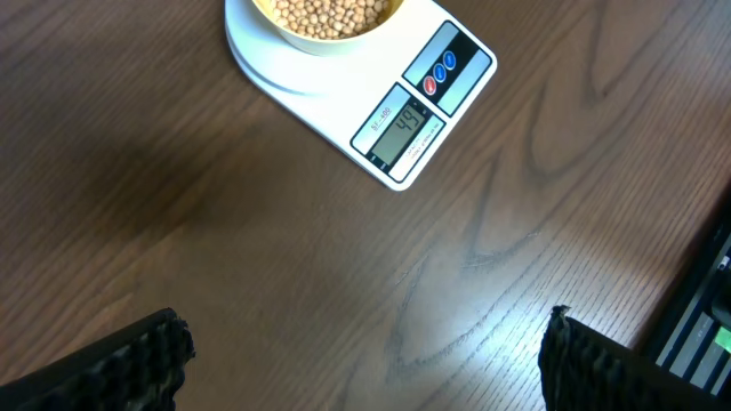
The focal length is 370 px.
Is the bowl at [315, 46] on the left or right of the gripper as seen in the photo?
left

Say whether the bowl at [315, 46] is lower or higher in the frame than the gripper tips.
higher

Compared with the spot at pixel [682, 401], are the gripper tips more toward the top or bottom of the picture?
top

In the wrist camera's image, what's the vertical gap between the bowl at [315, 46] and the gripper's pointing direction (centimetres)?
5.9 up

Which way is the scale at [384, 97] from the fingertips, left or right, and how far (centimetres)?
1.3 right

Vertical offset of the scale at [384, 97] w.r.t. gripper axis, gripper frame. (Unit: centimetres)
1.7 up

